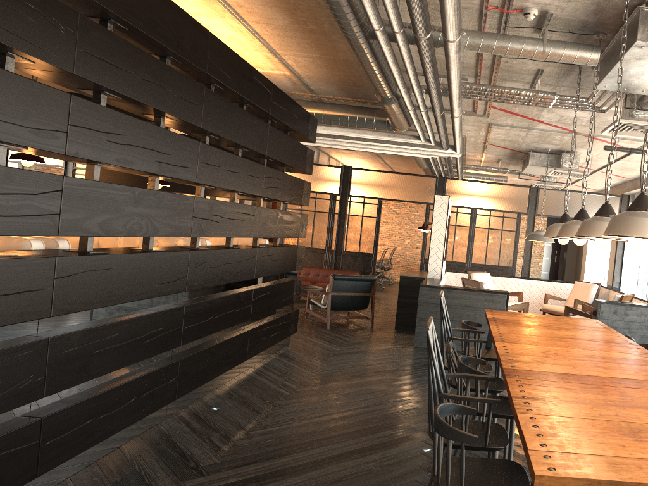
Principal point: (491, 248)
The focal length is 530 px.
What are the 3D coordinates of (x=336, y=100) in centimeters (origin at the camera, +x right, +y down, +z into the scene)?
(-200, -190, 680)

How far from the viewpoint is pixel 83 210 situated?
2.64m

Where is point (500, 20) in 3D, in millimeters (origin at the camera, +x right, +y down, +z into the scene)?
(63, -1678, 3879)

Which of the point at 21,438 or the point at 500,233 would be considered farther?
the point at 500,233

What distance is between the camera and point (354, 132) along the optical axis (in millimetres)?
7027

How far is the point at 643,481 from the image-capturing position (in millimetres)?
1606

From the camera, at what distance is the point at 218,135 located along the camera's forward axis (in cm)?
399

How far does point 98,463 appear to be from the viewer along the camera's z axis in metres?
2.99

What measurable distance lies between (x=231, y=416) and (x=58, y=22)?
2726mm

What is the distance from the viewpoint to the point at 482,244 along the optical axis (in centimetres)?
1216

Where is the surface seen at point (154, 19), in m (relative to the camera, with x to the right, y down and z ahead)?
(-1.96, -1.32, 3.05)

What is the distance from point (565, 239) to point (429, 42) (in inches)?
79.3

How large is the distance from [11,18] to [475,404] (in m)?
2.87

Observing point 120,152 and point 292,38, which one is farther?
point 292,38

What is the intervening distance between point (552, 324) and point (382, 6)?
9.60 feet

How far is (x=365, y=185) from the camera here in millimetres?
10968

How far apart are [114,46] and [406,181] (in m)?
8.27

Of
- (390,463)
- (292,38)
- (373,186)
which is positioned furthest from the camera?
(373,186)

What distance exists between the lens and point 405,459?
3.45 meters

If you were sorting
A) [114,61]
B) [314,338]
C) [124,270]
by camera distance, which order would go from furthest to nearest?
[314,338]
[124,270]
[114,61]

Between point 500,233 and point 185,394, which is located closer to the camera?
point 185,394

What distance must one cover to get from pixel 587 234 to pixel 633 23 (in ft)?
5.01

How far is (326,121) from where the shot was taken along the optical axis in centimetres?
663
